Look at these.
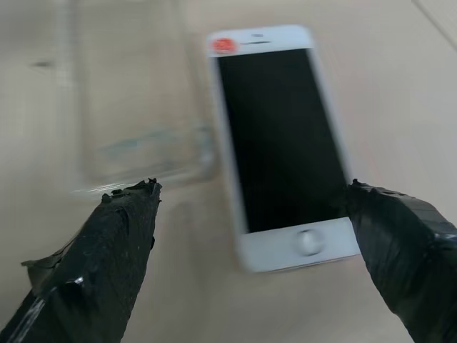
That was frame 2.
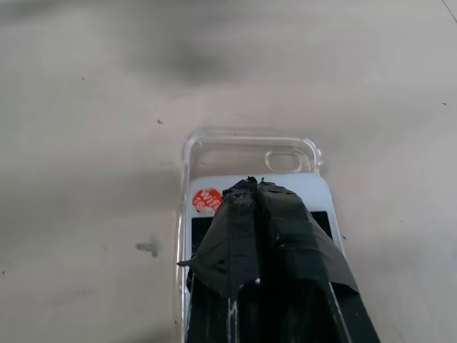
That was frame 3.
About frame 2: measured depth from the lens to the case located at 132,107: 13.0 cm.
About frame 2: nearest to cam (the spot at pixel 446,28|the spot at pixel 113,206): The spot at pixel 113,206.
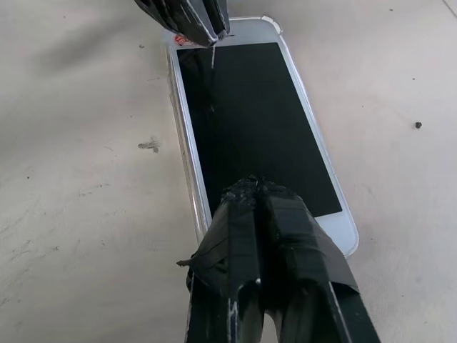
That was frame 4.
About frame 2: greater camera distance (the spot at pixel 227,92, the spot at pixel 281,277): The spot at pixel 227,92.
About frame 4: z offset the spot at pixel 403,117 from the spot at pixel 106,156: 2.4 cm.
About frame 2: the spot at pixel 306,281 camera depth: 10.3 cm.
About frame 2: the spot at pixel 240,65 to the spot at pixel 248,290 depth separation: 3.4 cm.
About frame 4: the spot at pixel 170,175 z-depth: 11.4 cm.
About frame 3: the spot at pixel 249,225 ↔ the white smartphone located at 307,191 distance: 4.5 cm.
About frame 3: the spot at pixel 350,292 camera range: 5.9 cm.
